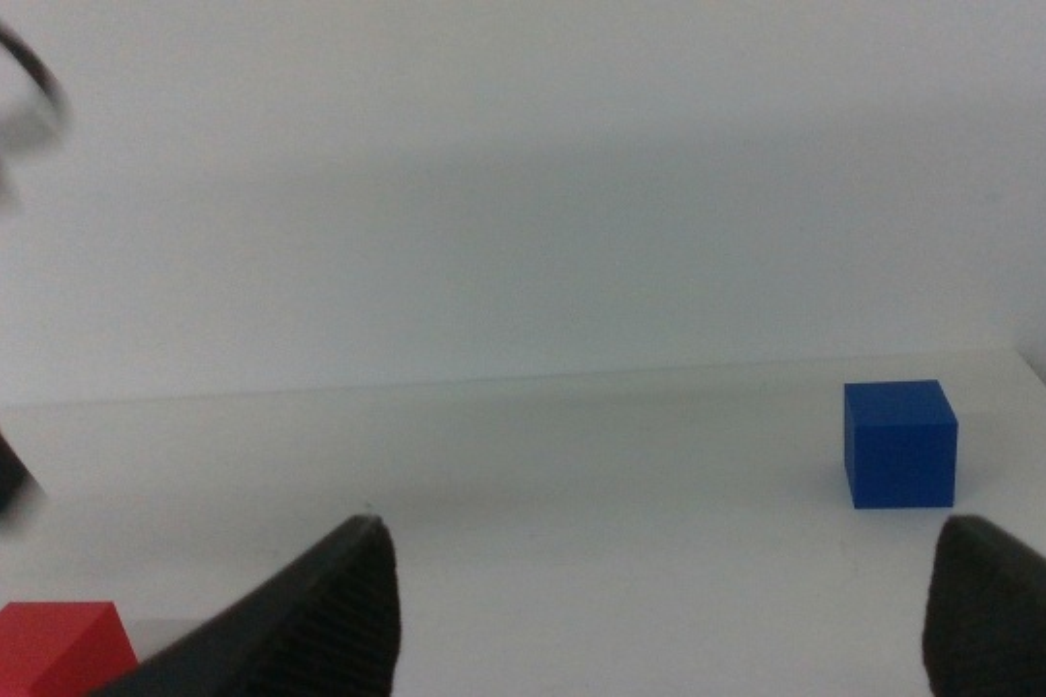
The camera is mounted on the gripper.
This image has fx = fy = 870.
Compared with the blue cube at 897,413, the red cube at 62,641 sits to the left in the photo.
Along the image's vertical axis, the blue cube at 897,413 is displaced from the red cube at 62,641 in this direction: up.
